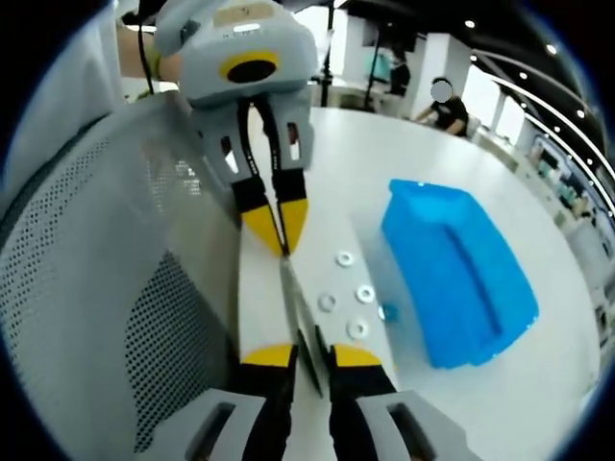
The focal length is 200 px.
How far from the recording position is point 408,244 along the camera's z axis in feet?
0.507

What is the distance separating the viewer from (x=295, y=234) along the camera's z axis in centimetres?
15.6

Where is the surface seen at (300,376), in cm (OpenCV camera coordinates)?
(-0.7, 8.5, 11.2)

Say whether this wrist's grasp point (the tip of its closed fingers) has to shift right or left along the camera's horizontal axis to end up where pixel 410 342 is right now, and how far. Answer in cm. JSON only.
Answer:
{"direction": "right", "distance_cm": 7.3}

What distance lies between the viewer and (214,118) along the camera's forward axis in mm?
102

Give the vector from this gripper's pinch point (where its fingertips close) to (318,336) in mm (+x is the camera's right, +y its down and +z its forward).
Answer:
(1, 1, 4)

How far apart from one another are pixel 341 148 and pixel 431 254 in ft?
0.917

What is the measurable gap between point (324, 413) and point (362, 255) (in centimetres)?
13.4

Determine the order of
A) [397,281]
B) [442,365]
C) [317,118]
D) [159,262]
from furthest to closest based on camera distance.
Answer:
[317,118] → [397,281] → [159,262] → [442,365]

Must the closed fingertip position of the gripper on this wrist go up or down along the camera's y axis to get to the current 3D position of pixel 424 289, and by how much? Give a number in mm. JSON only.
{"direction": "up", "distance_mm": 28}

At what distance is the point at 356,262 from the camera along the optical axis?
0.174 metres

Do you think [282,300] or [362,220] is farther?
[362,220]

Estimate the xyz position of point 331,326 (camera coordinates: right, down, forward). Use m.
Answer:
(0.015, 0.058, 0.137)

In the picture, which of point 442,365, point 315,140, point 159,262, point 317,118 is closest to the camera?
point 442,365

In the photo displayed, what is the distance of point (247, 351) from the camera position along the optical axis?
11.9 centimetres

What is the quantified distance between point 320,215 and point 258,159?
15.2 cm

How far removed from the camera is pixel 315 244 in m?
0.184

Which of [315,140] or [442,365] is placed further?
[315,140]

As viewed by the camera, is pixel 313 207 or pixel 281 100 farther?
pixel 313 207

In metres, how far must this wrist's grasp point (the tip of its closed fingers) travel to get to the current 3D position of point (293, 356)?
0.034

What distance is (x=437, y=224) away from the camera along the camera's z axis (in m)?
0.213

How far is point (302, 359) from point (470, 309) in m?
0.162

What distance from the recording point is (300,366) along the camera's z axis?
117 mm

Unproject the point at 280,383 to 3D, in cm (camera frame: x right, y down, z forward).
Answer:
(-1.1, 5.2, 6.2)

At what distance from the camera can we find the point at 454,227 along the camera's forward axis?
8.12 inches

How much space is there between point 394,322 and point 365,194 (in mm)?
160

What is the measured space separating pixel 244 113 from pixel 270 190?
121 mm
